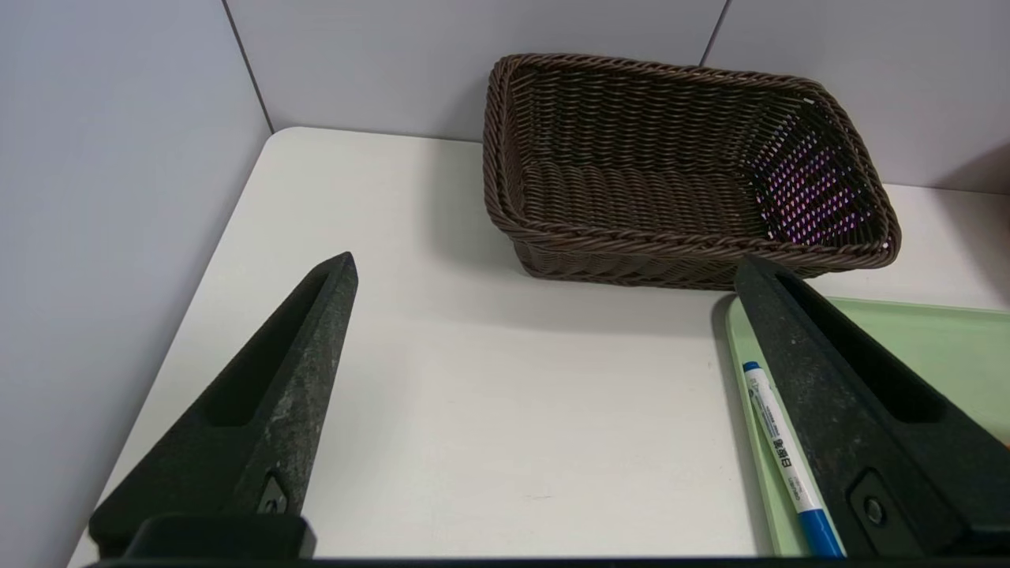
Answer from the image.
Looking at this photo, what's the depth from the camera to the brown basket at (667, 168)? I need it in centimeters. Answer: The camera is 50 cm from the brown basket at (667, 168).
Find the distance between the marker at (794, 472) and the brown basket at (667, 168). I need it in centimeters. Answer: roughly 29 cm
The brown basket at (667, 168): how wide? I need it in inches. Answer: About 8 in.
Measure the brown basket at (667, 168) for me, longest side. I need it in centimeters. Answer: Roughly 30 cm at its longest.
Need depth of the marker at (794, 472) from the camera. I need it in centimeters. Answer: 34 cm from the camera.
